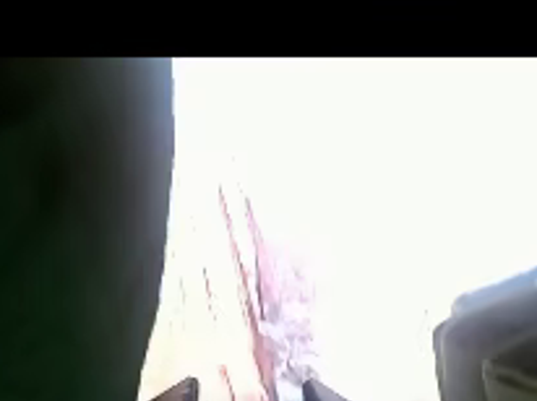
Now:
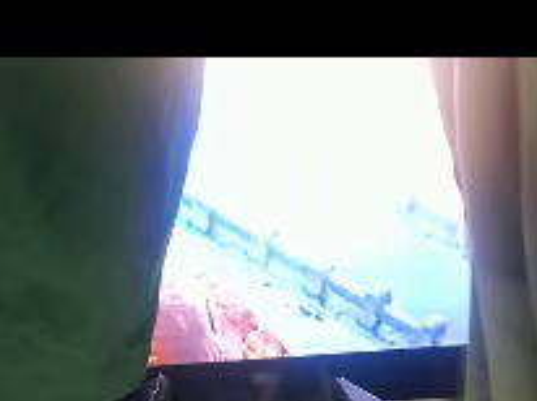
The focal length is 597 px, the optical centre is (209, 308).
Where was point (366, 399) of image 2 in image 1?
on the gripper
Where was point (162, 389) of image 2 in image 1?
on the gripper
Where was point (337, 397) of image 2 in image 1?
on the gripper
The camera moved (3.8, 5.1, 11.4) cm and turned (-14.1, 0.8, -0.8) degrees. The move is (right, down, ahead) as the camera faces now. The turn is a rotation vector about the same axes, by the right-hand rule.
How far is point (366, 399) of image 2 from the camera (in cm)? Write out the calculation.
Same point in image 1: it moves with the camera, so can't triangulate
Depth ≈ 14.6 cm
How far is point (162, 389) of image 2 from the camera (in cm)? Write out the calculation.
Same point in image 1: it moves with the camera, so can't triangulate
Depth ≈ 15.7 cm
